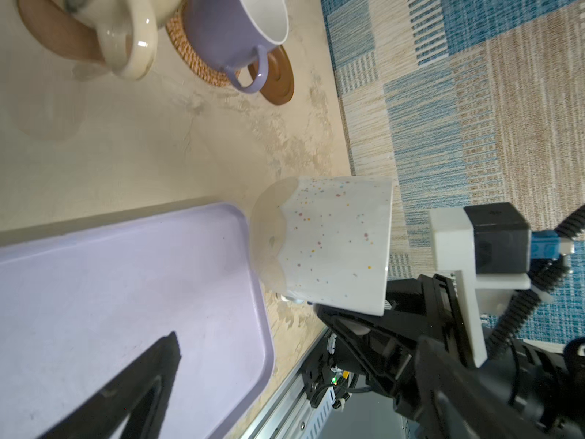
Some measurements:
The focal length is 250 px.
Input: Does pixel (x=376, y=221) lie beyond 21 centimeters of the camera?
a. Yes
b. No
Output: b
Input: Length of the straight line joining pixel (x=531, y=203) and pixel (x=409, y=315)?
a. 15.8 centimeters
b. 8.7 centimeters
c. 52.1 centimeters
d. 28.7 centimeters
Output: c
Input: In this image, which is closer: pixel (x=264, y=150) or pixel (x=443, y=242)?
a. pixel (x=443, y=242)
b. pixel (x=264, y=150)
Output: a
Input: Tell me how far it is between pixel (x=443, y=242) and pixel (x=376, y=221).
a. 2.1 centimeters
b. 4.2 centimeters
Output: b
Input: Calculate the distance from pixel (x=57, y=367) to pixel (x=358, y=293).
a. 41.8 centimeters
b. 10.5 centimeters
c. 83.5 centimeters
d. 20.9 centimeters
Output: d
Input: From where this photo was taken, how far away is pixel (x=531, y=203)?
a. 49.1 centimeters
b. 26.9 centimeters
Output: a
